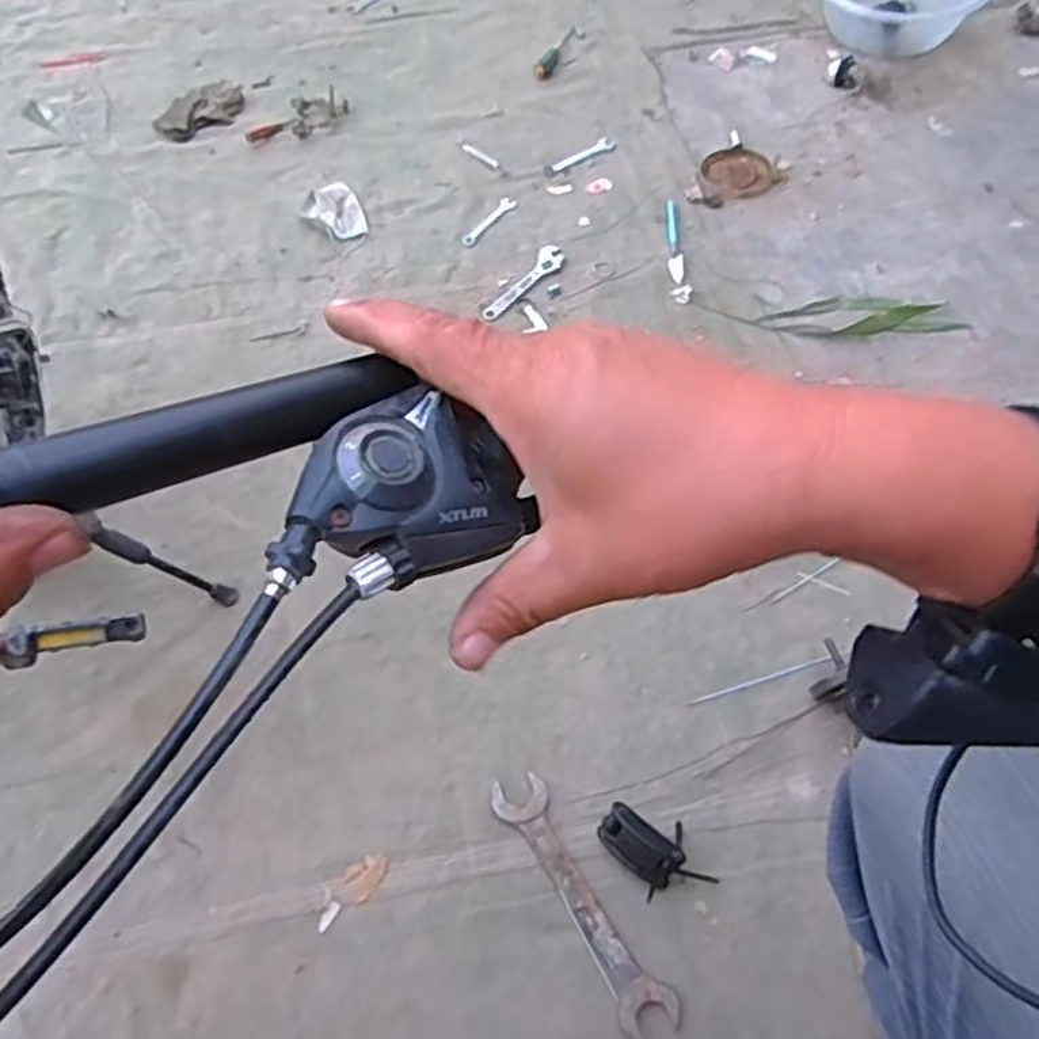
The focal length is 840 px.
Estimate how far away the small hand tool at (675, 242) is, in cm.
141.2
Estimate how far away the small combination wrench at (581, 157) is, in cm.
154.8
